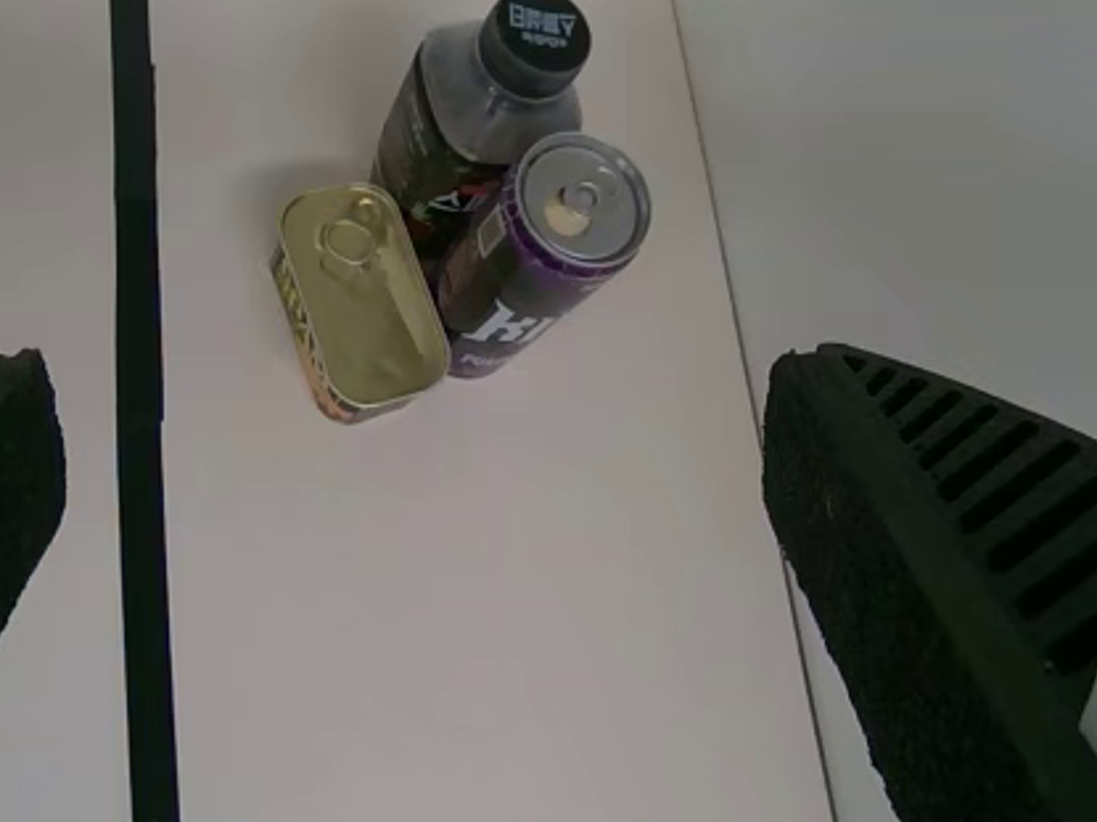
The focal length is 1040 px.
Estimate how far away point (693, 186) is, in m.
0.596
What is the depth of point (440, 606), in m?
0.468
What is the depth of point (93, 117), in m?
0.491
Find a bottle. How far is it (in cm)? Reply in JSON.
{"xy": [490, 85], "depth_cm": 39.9}
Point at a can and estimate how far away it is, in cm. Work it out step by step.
Location: (567, 220)
Opposite edges: (485, 211), (576, 303)
Apparent size = √((576 − 485)² + (303 − 211)²) = 129 px
Real size ≈ 4.9 cm
Depth = focal length × real size ÷ apparent size = 1040 × 4.9 ÷ 129 = 39.5 cm
